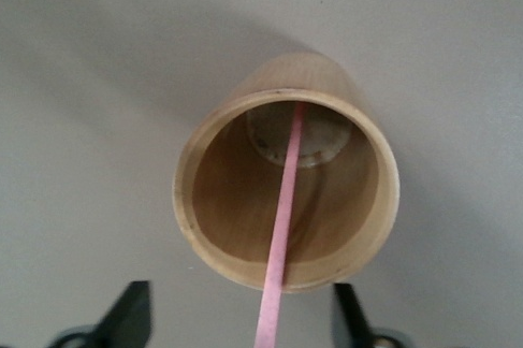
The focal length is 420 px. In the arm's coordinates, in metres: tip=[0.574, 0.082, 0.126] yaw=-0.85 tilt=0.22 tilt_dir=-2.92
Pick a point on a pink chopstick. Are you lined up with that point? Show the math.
Pink chopstick: pixel (280, 233)
Going straight down, the gripper lands at: (274, 179)
Error right in the image ≈ 0.013 m
Error up in the image ≈ 0.023 m (measured in the arm's xy plane; from this camera angle, the point appears below the landing spot)
Image right, in the arm's axes = (cos(yaw), sin(yaw)) = (cos(-0.85), sin(-0.85)) = (0.660, -0.751)
Image up, in the arm's axes = (-sin(yaw), cos(yaw)) = (0.751, 0.660)
Move = error right * image right + error up * image up = 0.013 * (0.660, -0.751) + 0.023 * (0.751, 0.660) = (0.026, 0.005) m
Target = tip + move = (0.574, 0.082) + (0.026, 0.005) = (0.600, 0.087) m
Distance to move = sqrt(0.026^2 + 0.005^2) = 0.026 m
Lined up (within 0.02 m)? 0.026 >= 0.02, so no
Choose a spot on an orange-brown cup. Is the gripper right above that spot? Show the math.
Orange-brown cup: pixel (339, 202)
Going straight down, the gripper lands at: (274, 179)
Error right in the image ≈ 0.040 m
Error up in the image ≈ 0.020 m (measured in the arm's xy plane; from this camera angle, the point appears below the landing spot)
Image right, in the arm's axes = (cos(yaw), sin(yaw)) = (cos(-0.85), sin(-0.85)) = (0.660, -0.751)
Image up, in the arm's axes = (-sin(yaw), cos(yaw)) = (0.751, 0.660)
Move = error right * image right + error up * image up = 0.040 * (0.660, -0.751) + 0.020 * (0.751, 0.660) = (0.041, -0.017) m
Target = tip + move = (0.574, 0.082) + (0.041, -0.017) = (0.615, 0.065) m
Distance to move = sqrt(0.041^2 + (-0.017)^2) = 0.044 m
Lined up (within 0.02 m)? 0.044 >= 0.02, so no
